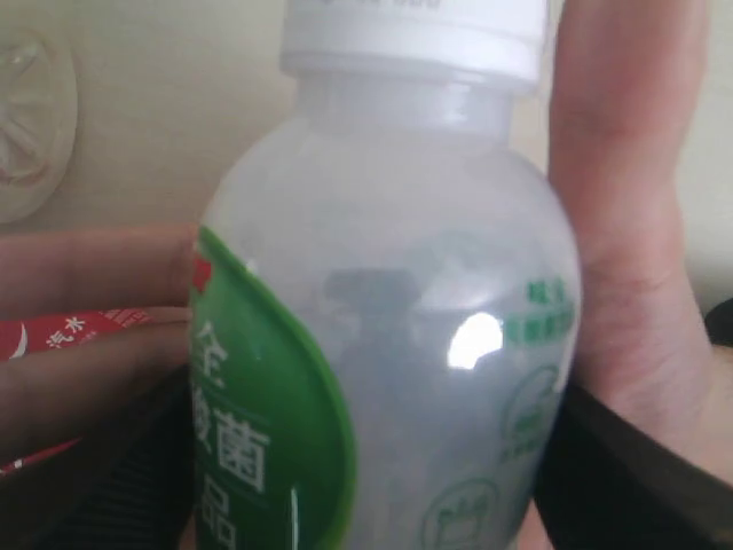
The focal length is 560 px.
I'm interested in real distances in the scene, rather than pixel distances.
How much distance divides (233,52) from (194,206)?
52 mm

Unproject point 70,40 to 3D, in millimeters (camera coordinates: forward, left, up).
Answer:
(178, 92, 66)

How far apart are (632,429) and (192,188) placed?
0.15 m

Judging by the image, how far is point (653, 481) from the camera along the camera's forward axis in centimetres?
7.7

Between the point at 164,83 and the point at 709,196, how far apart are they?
18.3 cm

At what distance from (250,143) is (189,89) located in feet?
0.08

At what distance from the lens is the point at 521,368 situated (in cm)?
7.6

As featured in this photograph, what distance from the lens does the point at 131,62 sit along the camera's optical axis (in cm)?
18.0

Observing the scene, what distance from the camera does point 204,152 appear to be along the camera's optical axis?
0.615ft

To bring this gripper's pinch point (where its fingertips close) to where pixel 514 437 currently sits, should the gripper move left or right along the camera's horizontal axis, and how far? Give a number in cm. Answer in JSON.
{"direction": "right", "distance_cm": 2.0}

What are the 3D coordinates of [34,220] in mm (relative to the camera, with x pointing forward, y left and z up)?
(194, 112, 11)

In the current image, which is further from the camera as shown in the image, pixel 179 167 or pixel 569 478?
pixel 179 167

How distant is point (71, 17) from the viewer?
0.578 ft

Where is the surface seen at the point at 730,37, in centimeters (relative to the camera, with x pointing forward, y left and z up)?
(17.7, -11.4, 6.7)

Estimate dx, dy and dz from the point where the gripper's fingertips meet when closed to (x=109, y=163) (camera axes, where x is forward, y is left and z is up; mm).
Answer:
(68, 86, 63)

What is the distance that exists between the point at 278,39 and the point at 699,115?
0.448 feet

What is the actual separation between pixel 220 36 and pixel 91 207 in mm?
72

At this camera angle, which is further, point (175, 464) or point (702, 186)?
point (702, 186)

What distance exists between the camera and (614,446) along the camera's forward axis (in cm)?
8.6

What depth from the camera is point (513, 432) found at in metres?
0.08

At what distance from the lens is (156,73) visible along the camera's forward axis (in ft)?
0.59

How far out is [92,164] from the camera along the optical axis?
0.618ft

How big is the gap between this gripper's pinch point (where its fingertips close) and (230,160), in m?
0.10

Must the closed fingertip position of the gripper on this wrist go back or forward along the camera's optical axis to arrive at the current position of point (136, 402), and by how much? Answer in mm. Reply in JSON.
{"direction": "back", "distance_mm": 22}
